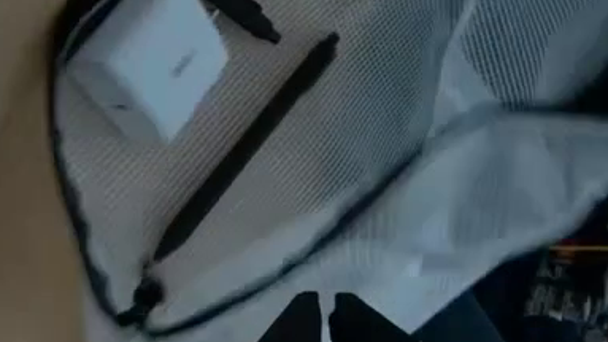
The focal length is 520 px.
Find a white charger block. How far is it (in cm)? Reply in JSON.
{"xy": [130, 51], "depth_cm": 17.5}
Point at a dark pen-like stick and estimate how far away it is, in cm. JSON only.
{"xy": [318, 54], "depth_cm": 27.0}
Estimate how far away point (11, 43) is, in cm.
16.0
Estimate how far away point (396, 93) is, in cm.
28.0
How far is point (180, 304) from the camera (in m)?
0.238
